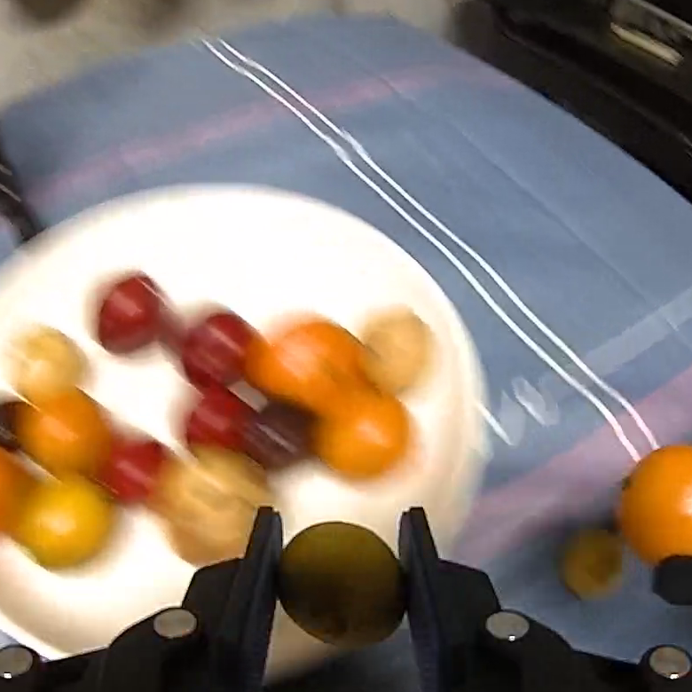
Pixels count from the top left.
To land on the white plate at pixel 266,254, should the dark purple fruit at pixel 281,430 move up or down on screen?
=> up
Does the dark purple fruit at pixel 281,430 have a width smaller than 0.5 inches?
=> no
